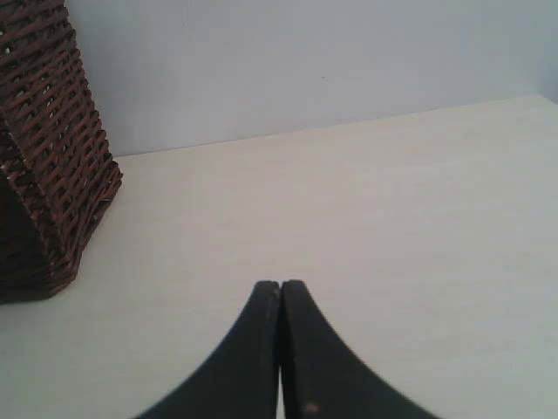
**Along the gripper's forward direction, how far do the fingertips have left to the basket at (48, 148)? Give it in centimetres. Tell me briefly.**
29.4 centimeters in the pointing direction.

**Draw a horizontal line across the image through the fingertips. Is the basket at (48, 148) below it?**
No.

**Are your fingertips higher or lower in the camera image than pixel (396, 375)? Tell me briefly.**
In the camera image, the fingertips appear higher than pixel (396, 375).

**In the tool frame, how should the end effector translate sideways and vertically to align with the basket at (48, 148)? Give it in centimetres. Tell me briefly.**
It's 21.2 centimeters to the left and 2.9 centimeters down.

